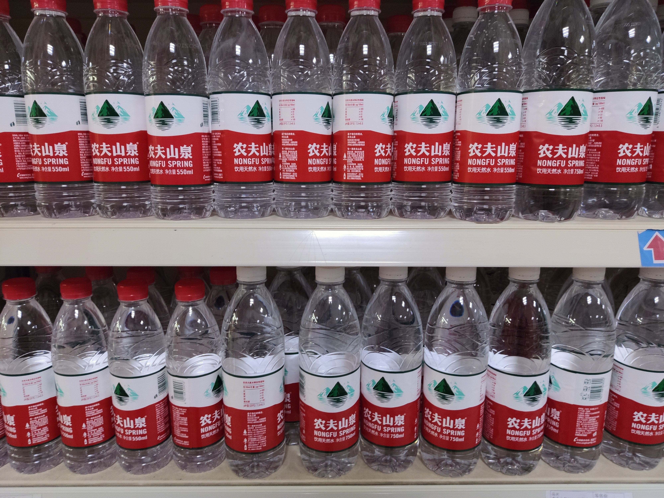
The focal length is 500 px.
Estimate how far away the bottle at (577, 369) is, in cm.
61.0
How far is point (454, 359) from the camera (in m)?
0.567
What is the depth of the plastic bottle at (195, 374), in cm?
60.6
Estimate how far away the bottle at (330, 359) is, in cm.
58.4
